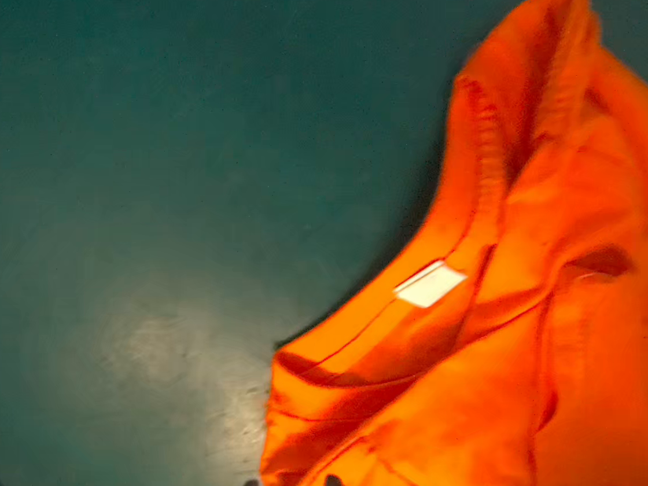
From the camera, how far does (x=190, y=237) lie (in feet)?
0.67

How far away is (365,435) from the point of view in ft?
0.65

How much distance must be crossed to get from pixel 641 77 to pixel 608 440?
16.7 cm

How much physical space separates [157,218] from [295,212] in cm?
7.4

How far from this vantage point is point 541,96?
0.601ft

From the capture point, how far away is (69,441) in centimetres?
21.9

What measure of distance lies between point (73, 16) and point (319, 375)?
214 mm

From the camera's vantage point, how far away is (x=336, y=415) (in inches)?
8.27

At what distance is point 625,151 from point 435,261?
93 mm

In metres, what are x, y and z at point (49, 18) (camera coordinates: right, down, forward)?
(-0.139, -0.106, 0.187)

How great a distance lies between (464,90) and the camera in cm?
19.2

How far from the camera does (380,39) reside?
0.642ft

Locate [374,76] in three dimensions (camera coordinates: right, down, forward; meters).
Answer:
(0.024, -0.077, 0.198)

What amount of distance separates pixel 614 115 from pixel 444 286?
10.2 centimetres

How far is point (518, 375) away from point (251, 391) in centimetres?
14.1

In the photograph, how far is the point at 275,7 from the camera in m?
0.19

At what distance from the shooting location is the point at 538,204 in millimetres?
189

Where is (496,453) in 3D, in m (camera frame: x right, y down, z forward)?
(0.085, 0.099, 0.200)
